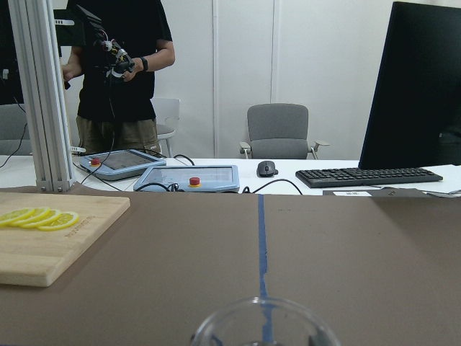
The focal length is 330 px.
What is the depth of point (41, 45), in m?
0.571
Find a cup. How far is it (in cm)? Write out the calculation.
Location: (256, 321)
Edge pixels: (203, 321), (323, 321)
Size in the image = 323 − 203 = 120 px
Real size ≈ 11.5 cm
Distance from the camera = focal length × real size / size in the image = 330 × 11.5 / 120 = 31.6 cm
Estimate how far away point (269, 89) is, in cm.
245.1
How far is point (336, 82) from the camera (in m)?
2.428
